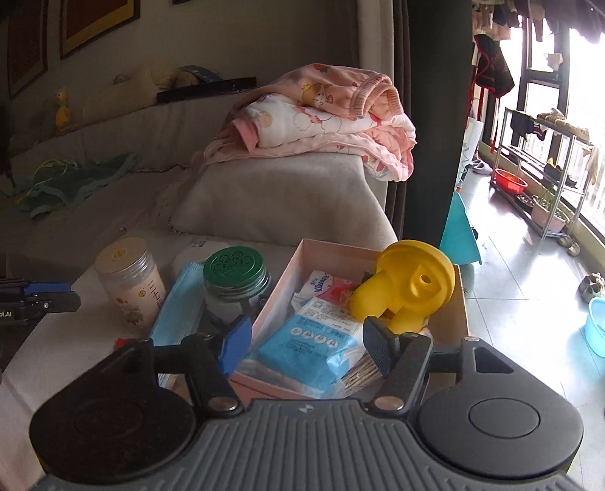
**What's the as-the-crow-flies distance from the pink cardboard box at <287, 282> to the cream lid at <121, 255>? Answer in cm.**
That's roughly 19.1 cm.

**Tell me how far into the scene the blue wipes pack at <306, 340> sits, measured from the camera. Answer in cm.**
Close to 21.0 cm.

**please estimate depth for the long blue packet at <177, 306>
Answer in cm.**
Depth: 30.0 cm.

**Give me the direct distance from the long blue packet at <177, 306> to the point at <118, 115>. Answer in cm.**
Straight line: 112.3 cm.

